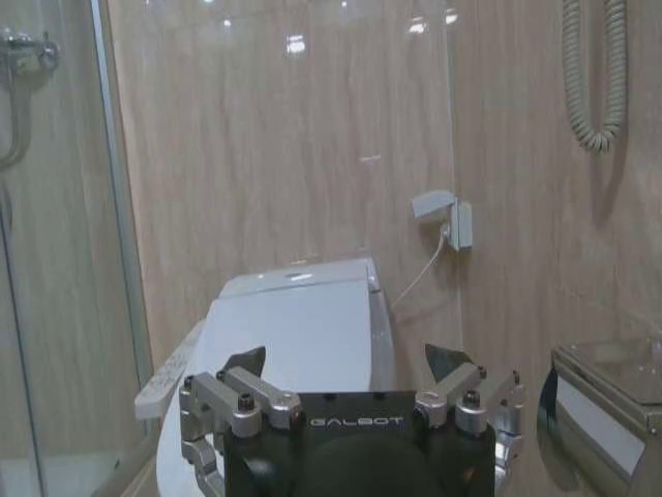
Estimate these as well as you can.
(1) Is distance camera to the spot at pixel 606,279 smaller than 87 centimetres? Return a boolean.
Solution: true
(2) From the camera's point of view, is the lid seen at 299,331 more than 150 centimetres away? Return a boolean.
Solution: false
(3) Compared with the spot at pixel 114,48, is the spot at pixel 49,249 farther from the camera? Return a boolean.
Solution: false
